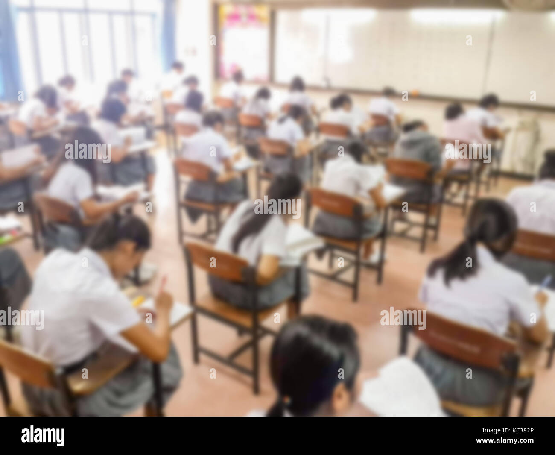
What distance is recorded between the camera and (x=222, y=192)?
4250 millimetres

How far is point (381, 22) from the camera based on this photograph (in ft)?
23.4

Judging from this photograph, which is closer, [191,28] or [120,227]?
[120,227]

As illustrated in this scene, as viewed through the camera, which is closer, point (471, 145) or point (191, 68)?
point (471, 145)

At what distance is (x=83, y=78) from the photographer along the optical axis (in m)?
7.92

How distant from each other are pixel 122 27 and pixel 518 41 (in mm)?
6069

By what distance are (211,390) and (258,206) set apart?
3.37ft

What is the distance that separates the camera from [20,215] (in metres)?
5.07

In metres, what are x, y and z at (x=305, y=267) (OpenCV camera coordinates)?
(0.16, 0.23, 2.82)

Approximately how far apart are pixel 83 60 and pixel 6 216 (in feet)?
13.9

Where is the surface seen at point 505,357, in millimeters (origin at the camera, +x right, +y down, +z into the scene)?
(781, 444, 1691)

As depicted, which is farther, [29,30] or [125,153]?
[29,30]

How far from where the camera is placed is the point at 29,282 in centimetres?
266

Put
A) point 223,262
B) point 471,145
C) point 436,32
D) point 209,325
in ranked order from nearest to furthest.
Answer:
point 223,262, point 209,325, point 471,145, point 436,32

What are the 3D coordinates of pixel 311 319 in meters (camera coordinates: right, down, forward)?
(0.08, 0.22, 1.18)

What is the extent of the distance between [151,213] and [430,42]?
4485 millimetres

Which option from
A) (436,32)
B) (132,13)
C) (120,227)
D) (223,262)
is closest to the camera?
(120,227)

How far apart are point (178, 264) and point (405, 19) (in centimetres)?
501

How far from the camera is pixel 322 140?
19.8ft

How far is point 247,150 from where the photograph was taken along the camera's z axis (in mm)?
6656

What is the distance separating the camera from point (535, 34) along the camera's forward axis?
20.0 feet

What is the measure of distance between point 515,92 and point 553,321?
5.20 meters

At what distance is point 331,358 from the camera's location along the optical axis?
1.11m
